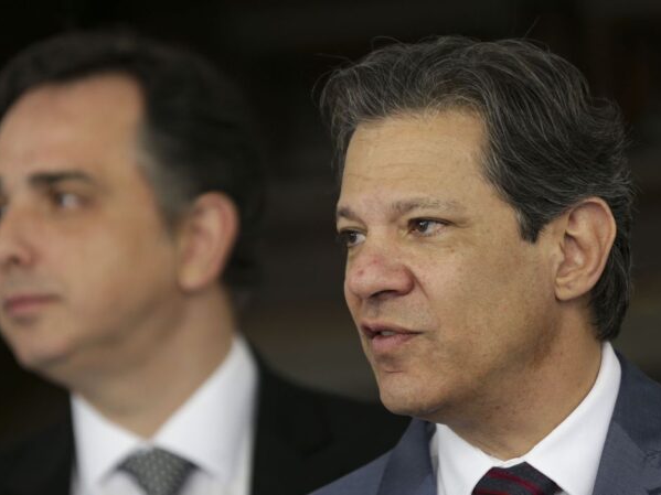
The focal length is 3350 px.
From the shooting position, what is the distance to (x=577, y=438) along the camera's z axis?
15.5 feet

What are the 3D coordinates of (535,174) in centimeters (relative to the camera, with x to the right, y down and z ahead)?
(29, -10, 472)

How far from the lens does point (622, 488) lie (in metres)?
4.60

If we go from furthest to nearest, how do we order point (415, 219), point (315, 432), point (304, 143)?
point (304, 143) > point (315, 432) > point (415, 219)

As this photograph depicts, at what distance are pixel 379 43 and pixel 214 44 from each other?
939 mm

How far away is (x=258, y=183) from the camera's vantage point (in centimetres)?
772

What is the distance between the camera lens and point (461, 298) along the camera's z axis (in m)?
4.60

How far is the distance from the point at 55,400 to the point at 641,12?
7.60ft

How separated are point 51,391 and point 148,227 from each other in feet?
9.88

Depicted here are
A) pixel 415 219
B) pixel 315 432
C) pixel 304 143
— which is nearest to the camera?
pixel 415 219

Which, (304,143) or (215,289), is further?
(304,143)

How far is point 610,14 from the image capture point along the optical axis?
8.82m

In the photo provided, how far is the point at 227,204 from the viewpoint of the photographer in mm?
7519

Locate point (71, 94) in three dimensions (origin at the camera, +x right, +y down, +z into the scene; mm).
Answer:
(-569, -337, 7362)

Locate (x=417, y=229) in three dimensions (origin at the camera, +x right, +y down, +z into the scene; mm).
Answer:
(121, -25, 4661)

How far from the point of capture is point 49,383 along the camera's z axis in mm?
10045

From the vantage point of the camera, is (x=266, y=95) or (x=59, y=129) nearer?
(x=59, y=129)

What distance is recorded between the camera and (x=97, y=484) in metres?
6.80

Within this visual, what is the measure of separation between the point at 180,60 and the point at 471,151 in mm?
3112

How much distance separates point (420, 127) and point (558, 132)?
0.66 feet

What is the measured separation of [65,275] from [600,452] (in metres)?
2.30

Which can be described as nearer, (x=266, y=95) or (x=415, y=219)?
(x=415, y=219)

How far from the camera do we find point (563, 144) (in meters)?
4.77
